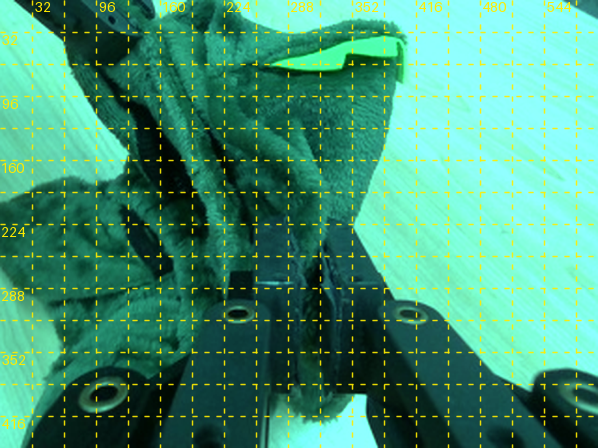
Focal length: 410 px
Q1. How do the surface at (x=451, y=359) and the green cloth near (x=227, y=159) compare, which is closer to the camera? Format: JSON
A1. {"estimate": "surface at (x=451, y=359)"}

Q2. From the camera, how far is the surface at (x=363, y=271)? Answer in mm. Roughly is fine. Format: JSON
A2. {"estimate_mm": 81}

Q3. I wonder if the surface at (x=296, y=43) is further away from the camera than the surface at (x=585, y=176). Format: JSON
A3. {"estimate": false}

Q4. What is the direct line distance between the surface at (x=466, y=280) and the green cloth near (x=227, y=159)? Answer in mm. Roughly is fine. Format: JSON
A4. {"estimate_mm": 154}

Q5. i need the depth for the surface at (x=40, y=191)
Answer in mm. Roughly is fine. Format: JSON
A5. {"estimate_mm": 178}

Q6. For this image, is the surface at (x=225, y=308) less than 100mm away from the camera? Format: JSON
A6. {"estimate": true}

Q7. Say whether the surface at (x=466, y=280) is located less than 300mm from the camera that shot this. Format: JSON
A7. {"estimate": true}

